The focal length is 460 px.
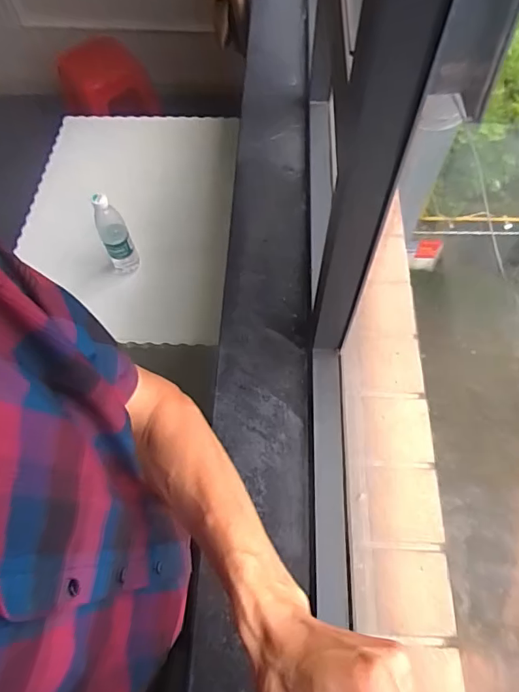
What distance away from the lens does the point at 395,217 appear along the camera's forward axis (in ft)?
2.767

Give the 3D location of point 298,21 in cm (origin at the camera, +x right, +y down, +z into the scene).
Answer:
(9.7, -81.1, 116.0)

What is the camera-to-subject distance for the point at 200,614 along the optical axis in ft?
1.805

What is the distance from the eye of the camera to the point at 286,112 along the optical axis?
3.266ft

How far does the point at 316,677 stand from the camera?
0.252 m

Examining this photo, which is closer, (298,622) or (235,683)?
(298,622)

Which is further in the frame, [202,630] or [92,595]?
[202,630]

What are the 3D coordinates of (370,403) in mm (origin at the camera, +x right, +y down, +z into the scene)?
(167, 87, 696)

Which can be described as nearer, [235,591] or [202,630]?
[235,591]

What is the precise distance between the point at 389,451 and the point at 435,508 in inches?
3.70

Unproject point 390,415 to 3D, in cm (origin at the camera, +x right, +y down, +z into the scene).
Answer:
(19.6, 10.3, 69.1)

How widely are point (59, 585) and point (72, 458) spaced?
0.259 ft

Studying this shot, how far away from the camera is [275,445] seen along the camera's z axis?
0.648 meters

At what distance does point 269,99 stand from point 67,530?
0.991 metres

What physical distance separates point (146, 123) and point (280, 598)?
4.859 feet

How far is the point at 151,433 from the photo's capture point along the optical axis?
0.426 meters

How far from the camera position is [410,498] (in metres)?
0.645

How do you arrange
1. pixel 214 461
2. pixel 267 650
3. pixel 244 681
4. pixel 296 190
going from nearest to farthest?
pixel 267 650, pixel 214 461, pixel 244 681, pixel 296 190

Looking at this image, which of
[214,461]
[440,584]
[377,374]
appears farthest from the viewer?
[377,374]

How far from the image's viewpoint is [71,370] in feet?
1.068

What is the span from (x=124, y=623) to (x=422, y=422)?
474mm

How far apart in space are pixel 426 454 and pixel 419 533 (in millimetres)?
111

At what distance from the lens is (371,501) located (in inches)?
25.14
